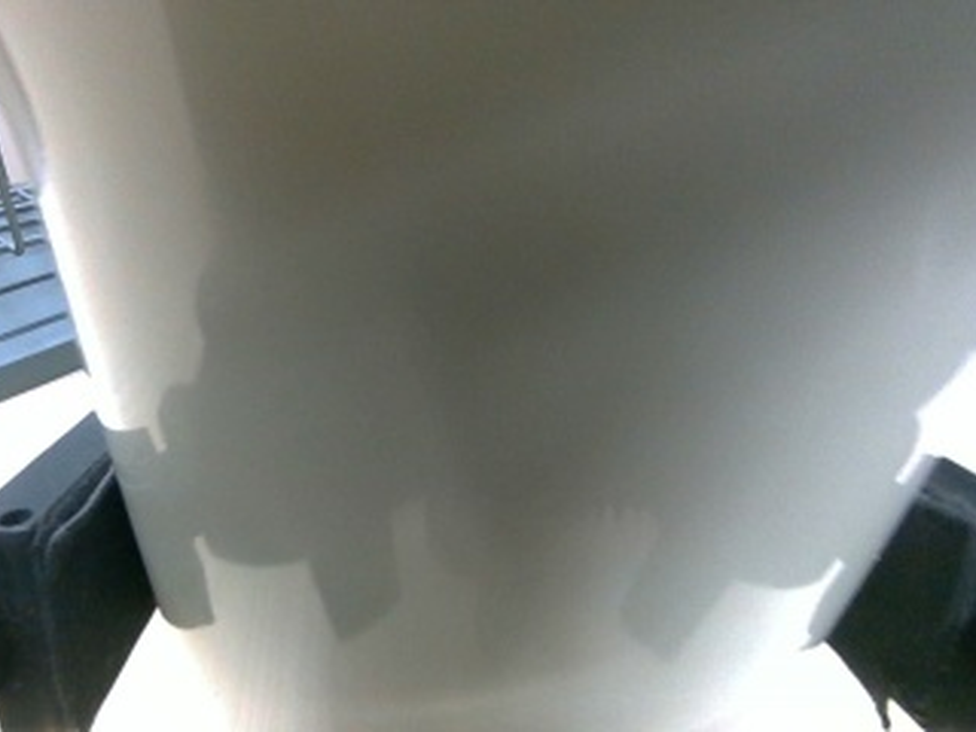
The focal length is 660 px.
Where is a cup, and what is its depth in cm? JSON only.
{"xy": [526, 306], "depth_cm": 4.7}
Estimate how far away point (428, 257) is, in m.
0.046
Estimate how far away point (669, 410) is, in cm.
5.1
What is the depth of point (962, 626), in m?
0.064
